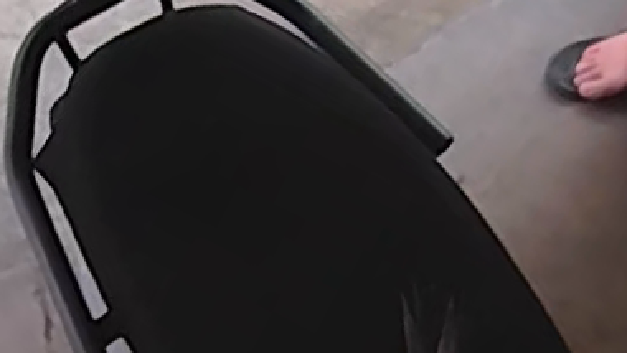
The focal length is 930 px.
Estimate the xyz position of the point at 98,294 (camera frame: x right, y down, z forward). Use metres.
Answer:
(-0.187, 0.103, 0.798)

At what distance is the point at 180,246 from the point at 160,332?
0.07 m

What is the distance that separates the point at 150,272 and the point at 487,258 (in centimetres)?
28.1

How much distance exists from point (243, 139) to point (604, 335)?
1.03m

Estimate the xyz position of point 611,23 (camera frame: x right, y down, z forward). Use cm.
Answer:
(58.5, -29.6, 189.6)

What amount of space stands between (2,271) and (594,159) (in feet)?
3.60

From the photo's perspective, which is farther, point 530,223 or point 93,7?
point 530,223

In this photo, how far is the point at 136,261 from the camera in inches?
31.27

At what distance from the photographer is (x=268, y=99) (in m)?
0.78

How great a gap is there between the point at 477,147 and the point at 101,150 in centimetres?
108.2

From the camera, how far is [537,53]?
6.182 ft

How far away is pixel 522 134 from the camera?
179.8 centimetres

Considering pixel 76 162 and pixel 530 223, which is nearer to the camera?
pixel 76 162

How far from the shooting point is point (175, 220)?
2.584 ft

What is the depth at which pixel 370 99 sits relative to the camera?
75.4cm

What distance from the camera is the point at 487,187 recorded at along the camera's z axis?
173.7 centimetres

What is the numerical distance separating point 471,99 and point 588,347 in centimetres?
52.7

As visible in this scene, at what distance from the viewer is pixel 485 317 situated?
0.73m

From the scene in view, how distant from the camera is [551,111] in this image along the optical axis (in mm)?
1818

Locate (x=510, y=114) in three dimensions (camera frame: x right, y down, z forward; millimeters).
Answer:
(376, -115, 1818)
